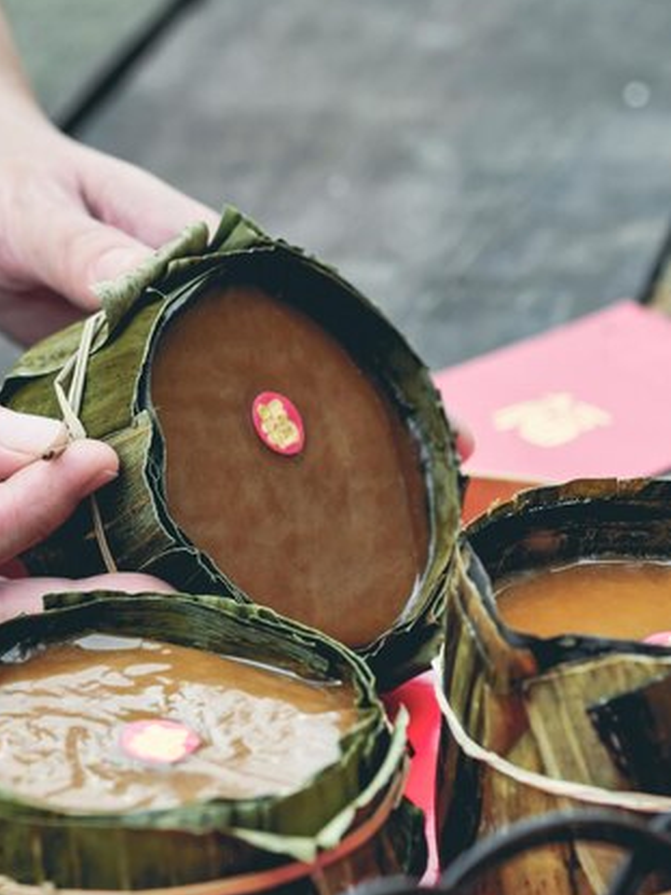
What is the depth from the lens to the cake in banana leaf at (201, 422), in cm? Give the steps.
Edge pixels: (6, 377), (428, 664)
Real span across the view ≈ 11.9 cm
Apparent span = sqrt((428 - 6)^2 + (664 - 377)^2) = 510 px
Focal length ≈ 3440 px
Depth = focal length * real span / apparent span = 3440 * 11.9 / 510 = 80.3 cm
